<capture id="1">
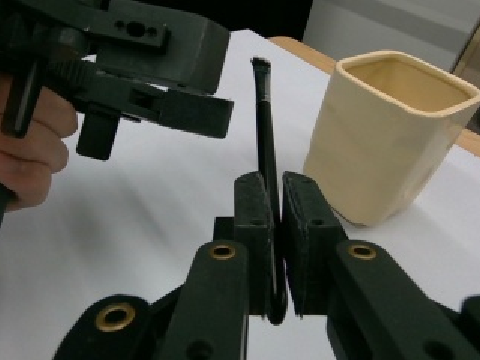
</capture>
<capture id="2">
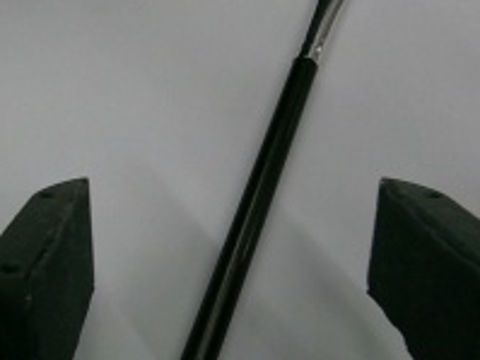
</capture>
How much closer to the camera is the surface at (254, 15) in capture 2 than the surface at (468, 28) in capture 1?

0.982 m

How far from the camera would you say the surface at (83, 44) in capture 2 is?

Around 0.150 m

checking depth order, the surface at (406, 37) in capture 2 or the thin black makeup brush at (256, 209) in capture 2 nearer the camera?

The thin black makeup brush at (256, 209) in capture 2

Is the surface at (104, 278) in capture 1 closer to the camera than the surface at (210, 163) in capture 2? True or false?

False

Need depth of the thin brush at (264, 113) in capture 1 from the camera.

Around 0.142 m

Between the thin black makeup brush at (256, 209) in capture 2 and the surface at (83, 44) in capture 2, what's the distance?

Around 0.072 m

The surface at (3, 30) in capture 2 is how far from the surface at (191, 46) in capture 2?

Around 0.057 m

